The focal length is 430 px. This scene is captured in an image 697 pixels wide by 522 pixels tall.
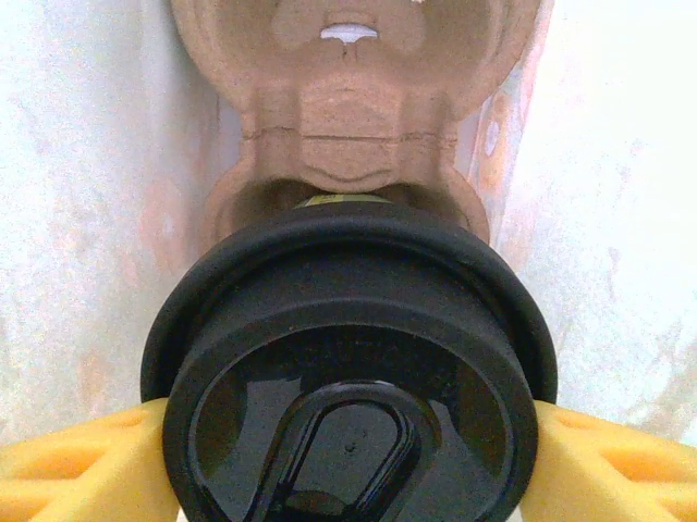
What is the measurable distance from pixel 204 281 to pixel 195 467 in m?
0.035

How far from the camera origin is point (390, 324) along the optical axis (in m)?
0.069

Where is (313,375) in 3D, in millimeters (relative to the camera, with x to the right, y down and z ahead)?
(-5, 20, 74)

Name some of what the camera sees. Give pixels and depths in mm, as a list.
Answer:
- takeout coffee (349, 381): 74 mm
- upright coffee (349, 326): 71 mm

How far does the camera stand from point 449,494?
83mm

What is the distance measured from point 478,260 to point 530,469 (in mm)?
41

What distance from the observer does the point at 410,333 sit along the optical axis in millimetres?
71

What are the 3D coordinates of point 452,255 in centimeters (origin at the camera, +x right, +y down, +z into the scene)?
(2.1, -0.1, 8.2)

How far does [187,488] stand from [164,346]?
0.091 feet

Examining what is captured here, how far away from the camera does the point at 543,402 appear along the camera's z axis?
3.43 inches

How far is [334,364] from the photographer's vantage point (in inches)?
2.90

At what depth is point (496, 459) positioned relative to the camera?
0.261 ft

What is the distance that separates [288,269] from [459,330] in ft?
0.104

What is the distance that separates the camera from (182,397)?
0.240 feet

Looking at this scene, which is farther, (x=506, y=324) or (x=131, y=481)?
(x=506, y=324)

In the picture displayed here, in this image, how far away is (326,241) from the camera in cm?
8.1
